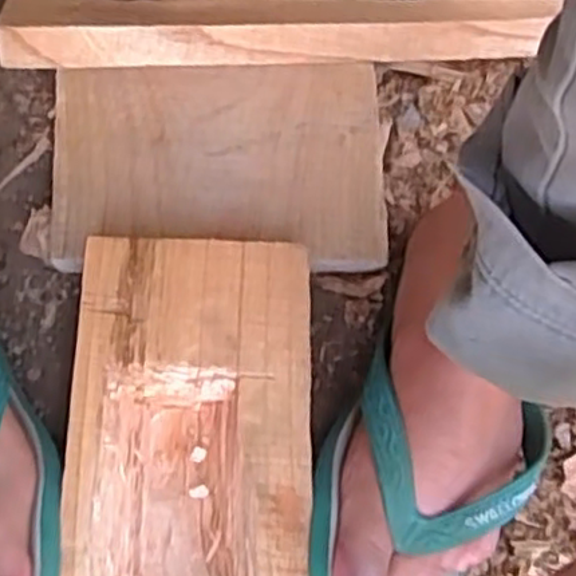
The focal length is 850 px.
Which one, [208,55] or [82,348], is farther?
[208,55]

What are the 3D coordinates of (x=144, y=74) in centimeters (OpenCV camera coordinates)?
(-8.7, -12.8, 51.0)

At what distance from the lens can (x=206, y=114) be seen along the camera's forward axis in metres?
0.509

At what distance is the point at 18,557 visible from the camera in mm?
360

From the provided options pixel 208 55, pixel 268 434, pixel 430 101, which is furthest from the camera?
pixel 430 101

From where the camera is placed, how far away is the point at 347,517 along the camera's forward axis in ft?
1.316

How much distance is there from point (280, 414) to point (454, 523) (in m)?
0.098

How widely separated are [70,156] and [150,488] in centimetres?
19.7

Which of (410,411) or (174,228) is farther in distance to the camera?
(174,228)

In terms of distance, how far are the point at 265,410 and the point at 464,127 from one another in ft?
0.802

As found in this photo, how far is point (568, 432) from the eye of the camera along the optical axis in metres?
0.484

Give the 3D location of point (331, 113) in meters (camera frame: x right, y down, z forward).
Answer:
(0.026, -0.106, 0.522)

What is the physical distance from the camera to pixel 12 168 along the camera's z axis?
1.670 ft

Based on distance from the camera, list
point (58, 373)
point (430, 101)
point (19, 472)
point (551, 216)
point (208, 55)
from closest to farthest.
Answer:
point (551, 216), point (19, 472), point (58, 373), point (208, 55), point (430, 101)

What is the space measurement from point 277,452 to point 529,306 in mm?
168

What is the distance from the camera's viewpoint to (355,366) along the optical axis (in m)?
0.485

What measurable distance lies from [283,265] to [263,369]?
0.193 feet

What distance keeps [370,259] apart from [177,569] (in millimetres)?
202

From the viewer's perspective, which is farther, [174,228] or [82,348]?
[174,228]

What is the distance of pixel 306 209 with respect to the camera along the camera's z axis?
0.498 meters

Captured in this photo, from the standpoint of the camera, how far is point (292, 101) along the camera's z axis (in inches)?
20.40

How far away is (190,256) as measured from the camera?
1.462 ft

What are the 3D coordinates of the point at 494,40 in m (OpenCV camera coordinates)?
(0.127, -0.153, 0.540)
